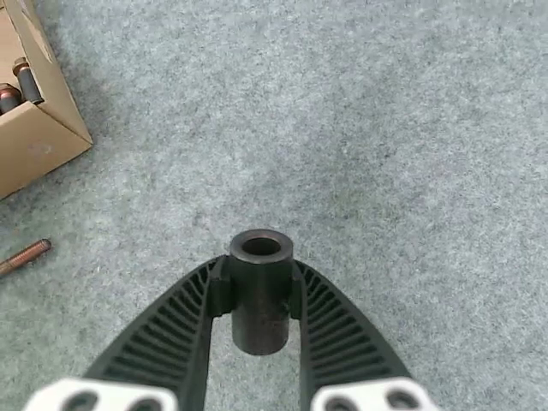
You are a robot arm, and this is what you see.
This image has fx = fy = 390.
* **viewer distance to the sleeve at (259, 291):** 12.3 centimeters
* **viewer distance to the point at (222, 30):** 33.4 centimeters
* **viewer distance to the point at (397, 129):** 29.2 centimeters
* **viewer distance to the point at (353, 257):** 26.8 centimeters
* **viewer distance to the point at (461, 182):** 27.5 centimeters
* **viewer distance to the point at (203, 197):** 29.2 centimeters
